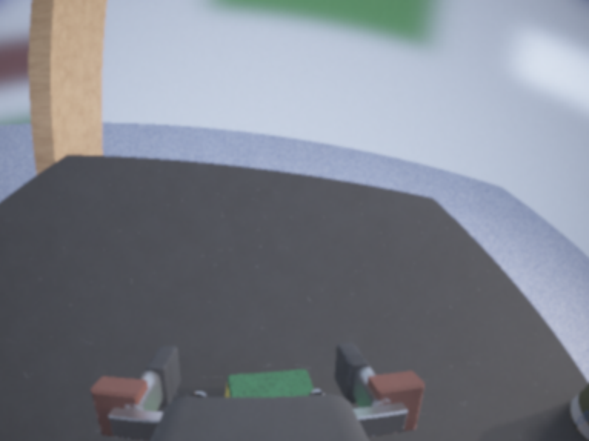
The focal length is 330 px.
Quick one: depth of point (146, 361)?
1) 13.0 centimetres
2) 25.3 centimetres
2

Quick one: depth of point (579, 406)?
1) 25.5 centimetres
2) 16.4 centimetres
1

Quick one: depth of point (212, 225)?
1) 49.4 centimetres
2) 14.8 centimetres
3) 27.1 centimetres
1

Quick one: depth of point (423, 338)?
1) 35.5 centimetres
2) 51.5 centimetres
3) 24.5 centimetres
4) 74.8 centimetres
1

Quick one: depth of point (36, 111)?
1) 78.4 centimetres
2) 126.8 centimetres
1

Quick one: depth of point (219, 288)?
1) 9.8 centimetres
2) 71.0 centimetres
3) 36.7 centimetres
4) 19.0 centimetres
3

